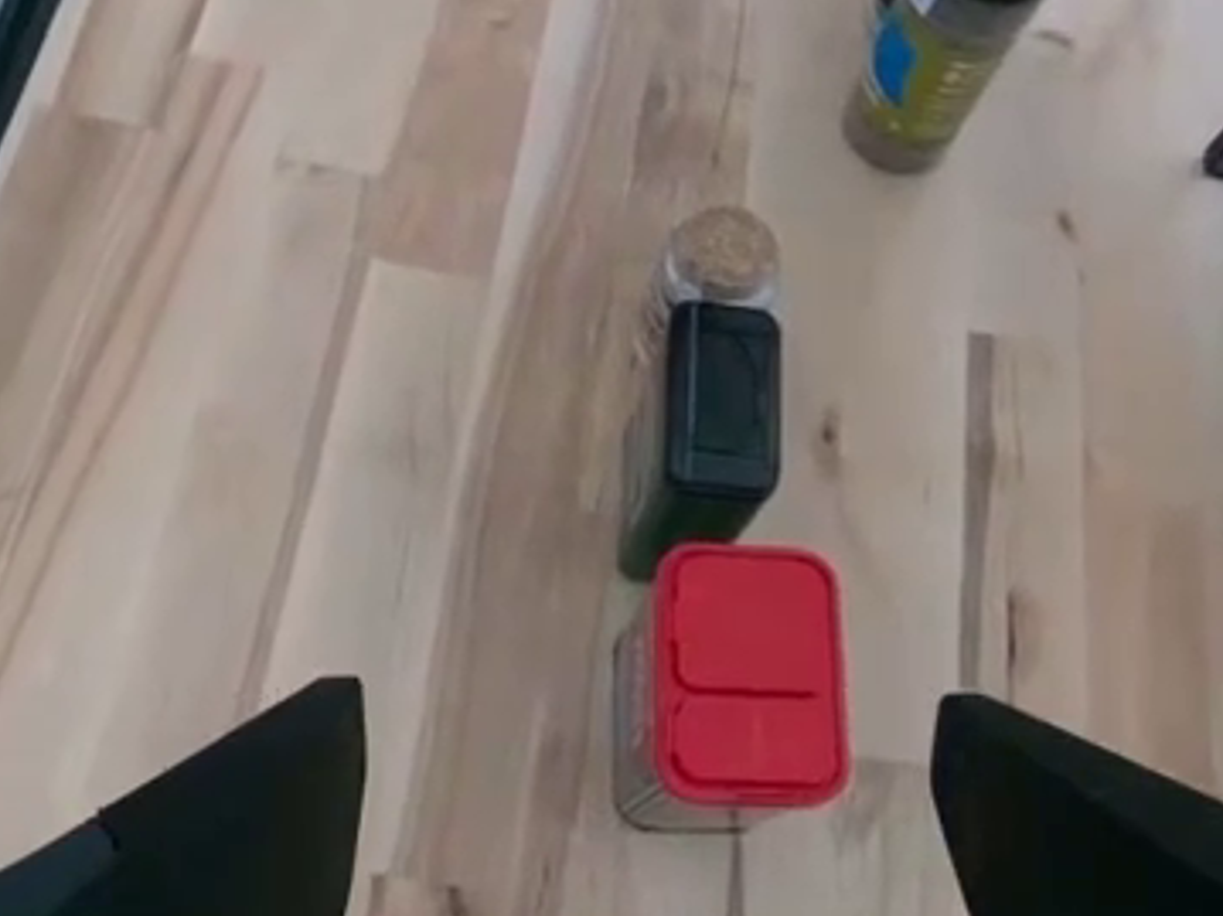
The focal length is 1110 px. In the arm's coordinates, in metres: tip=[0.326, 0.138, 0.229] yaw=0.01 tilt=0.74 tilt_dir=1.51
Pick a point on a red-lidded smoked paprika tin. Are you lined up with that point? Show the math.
Red-lidded smoked paprika tin: at (734, 740)
Where the gripper would land if it went straight down: (534, 898)
Error right in the picture ~ 0.043 m
Error up in the picture ~ 0.032 m
Picture right, in the arm's axes = (cos(yaw), sin(yaw)) = (cos(0.01), sin(0.01)) = (1.000, 0.010)
Picture up, in the arm's axes = (-sin(yaw), cos(yaw)) = (-0.010, 1.000)
Move = error right * picture right + error up * picture up = 0.043 * (1.000, 0.010) + 0.032 * (-0.010, 1.000) = (0.043, 0.032) m
Goal = tip + move = (0.326, 0.138) + (0.043, 0.032) = (0.369, 0.170) m
Length of the move = sqrt(0.043**2 + 0.032**2) = 0.054 m
Lined up (within 0.02 m)? 0.054 >= 0.02, so no
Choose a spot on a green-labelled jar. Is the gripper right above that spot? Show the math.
Green-labelled jar: at (894, 117)
Where the gripper would land if it went straight down: (534, 898)
Error right in the picture ~ 0.131 m
Error up in the picture ~ 0.277 m
Picture right, in the arm's axes = (cos(yaw), sin(yaw)) = (cos(0.01), sin(0.01)) = (1.000, 0.010)
Picture up, in the arm's axes = (-sin(yaw), cos(yaw)) = (-0.010, 1.000)
Move = error right * picture right + error up * picture up = 0.131 * (1.000, 0.010) + 0.277 * (-0.010, 1.000) = (0.128, 0.278) m
Goal = tip + move = (0.326, 0.138) + (0.128, 0.278) = (0.454, 0.416) m
Length of the move = sqrt(0.128**2 + 0.278**2) = 0.306 m
Lined up (within 0.02 m)? 0.306 >= 0.02, so no
